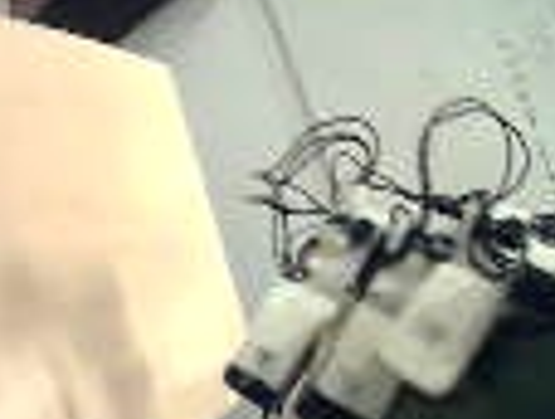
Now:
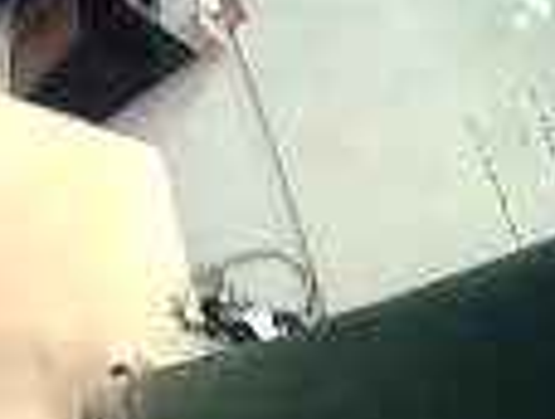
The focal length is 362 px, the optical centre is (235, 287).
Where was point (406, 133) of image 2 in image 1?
[431, 50]
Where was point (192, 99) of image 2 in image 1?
[202, 16]
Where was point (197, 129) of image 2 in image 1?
[208, 45]
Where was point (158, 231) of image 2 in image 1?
[170, 149]
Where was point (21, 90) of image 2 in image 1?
[22, 13]
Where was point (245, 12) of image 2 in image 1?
out of view
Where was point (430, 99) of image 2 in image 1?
[457, 15]
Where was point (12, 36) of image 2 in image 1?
out of view
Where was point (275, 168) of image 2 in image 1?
[292, 85]
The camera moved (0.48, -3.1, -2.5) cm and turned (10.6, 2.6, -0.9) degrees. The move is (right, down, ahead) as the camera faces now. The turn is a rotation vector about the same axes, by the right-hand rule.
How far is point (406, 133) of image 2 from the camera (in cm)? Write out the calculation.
Match in image 1: (431, 50)
Lens distortion: too large to triangulate
Depth ≈ 99.7 cm
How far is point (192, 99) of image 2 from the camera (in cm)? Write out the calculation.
Match in image 1: (202, 16)
Lens distortion: too large to triangulate
Depth ≈ 134.5 cm
